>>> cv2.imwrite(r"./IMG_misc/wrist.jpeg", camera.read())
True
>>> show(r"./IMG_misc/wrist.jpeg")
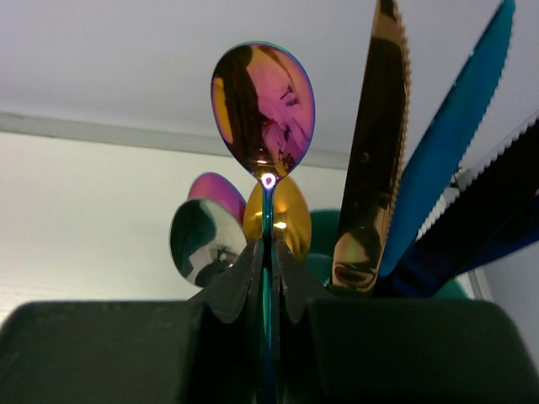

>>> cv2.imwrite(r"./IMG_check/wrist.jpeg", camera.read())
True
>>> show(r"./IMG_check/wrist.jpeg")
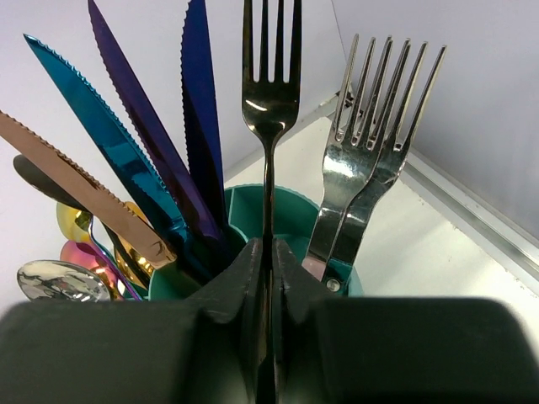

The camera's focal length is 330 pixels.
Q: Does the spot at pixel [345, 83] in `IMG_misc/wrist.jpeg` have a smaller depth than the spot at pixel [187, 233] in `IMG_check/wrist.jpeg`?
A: no
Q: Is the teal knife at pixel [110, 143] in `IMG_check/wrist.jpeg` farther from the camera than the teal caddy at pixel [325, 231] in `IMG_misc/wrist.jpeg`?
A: no
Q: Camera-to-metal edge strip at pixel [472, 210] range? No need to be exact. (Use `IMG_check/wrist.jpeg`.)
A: 271 millimeters
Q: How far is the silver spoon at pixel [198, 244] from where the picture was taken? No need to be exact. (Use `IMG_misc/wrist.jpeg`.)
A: 153 millimeters
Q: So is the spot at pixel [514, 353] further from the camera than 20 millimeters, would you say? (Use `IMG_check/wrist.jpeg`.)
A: yes
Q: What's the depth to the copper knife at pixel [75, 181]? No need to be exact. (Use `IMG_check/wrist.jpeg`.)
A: 159 millimeters
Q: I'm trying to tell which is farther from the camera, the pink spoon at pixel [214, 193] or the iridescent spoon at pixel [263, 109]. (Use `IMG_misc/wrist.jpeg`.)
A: the pink spoon
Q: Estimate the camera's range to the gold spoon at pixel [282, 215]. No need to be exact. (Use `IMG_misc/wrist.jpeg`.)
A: 146 millimeters
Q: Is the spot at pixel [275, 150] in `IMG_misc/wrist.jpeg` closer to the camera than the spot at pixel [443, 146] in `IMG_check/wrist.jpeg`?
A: yes
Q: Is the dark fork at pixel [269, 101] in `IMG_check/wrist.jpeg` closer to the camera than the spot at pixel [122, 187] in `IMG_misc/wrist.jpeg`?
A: yes
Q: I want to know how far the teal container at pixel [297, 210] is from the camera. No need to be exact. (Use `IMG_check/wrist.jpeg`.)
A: 217 millimeters
